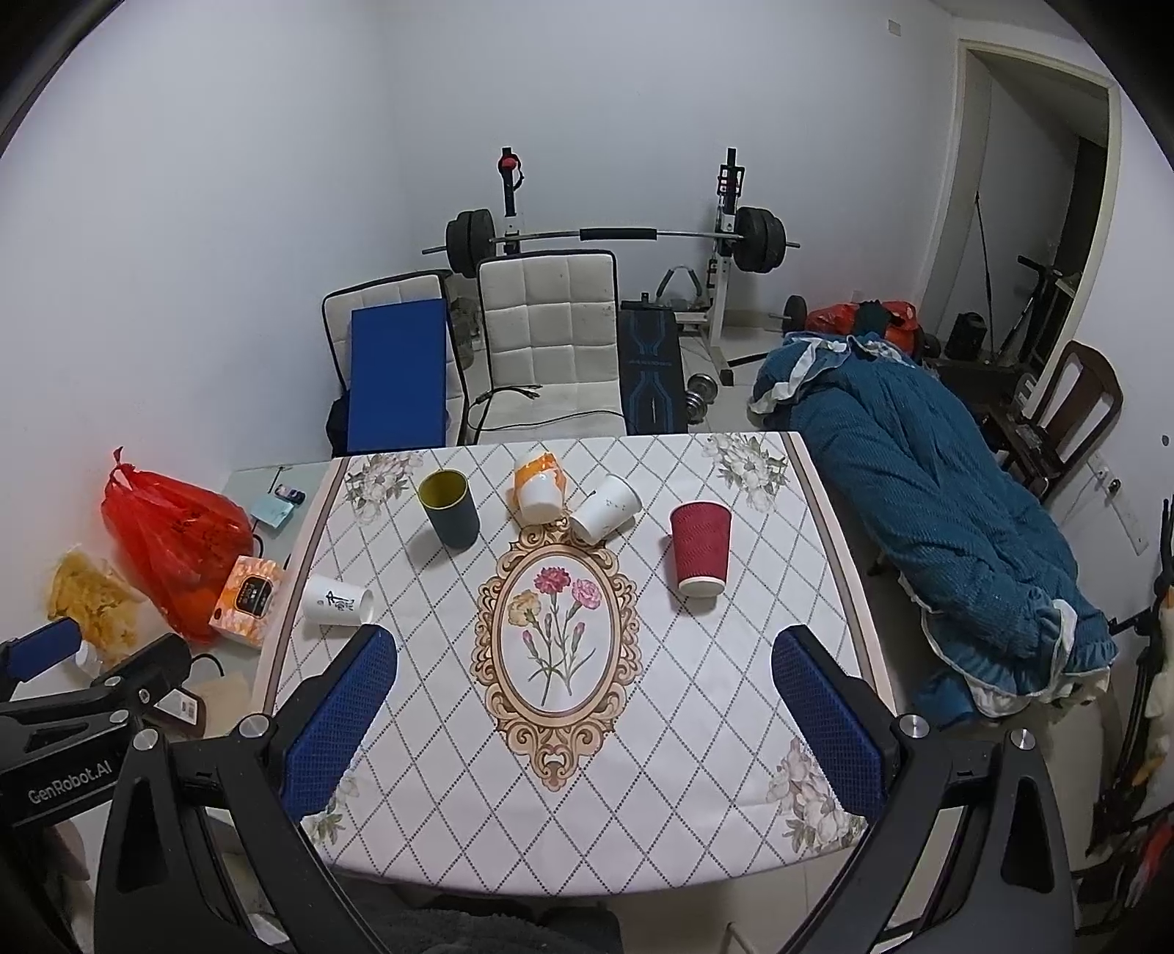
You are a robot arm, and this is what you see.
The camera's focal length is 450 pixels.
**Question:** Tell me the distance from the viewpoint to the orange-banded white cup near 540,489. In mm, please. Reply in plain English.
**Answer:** From the viewpoint of this photo, the orange-banded white cup near 540,489 is 604 millimetres away.

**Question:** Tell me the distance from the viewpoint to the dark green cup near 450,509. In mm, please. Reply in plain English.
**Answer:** From the viewpoint of this photo, the dark green cup near 450,509 is 555 millimetres away.

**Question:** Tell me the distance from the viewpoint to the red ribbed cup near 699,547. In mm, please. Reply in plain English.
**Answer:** From the viewpoint of this photo, the red ribbed cup near 699,547 is 521 millimetres away.

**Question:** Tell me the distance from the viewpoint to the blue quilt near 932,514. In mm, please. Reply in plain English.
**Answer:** From the viewpoint of this photo, the blue quilt near 932,514 is 986 millimetres away.

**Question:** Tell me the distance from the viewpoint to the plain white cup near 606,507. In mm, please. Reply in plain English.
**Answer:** From the viewpoint of this photo, the plain white cup near 606,507 is 575 millimetres away.

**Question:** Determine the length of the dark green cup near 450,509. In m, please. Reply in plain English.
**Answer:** The object referred to as the dark green cup near 450,509 is roughly 0.113 metres long.

